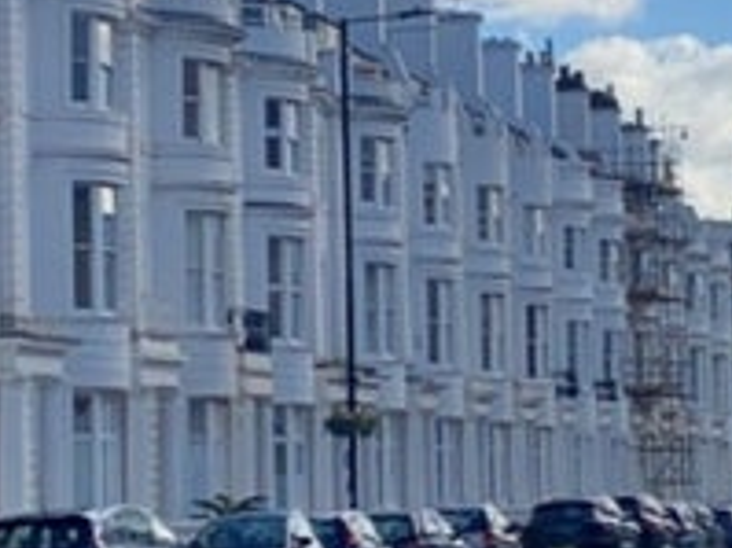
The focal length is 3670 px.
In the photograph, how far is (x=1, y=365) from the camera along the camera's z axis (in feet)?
169

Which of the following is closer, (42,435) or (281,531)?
(281,531)

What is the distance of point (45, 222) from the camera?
54.4 m

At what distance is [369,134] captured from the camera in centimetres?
7574

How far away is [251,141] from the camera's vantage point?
216ft

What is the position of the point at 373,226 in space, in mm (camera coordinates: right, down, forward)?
(151, -982, 75372)

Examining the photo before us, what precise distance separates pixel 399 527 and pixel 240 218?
11.3 m

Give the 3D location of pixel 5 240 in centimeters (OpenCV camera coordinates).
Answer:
(-515, -47, 5240)

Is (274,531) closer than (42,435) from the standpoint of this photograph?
Yes

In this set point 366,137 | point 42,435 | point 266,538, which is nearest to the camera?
point 266,538

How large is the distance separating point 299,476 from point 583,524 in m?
5.42

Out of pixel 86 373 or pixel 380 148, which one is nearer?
pixel 86 373

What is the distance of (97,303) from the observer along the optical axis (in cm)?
5553

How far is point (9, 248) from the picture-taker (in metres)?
52.5

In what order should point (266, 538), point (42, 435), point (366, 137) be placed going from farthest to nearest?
point (366, 137), point (42, 435), point (266, 538)

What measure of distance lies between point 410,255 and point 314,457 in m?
11.2

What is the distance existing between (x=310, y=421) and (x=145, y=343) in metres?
11.3

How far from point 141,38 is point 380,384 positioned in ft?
55.6

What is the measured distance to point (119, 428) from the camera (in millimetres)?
57571

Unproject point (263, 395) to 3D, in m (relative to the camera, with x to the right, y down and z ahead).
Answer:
(-1.81, 2.13, 64.38)

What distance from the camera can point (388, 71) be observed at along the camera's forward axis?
78673mm

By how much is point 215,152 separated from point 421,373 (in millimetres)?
18588

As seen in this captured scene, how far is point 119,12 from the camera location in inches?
2189
